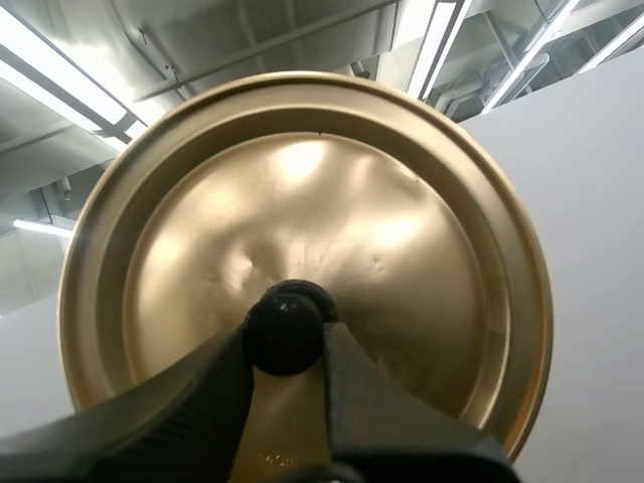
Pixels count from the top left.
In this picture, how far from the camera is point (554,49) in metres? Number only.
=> 4.35
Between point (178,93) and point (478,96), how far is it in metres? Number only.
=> 3.27
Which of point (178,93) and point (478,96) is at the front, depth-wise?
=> point (178,93)
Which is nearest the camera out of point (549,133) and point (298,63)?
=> point (549,133)
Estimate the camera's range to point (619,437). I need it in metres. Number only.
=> 0.44
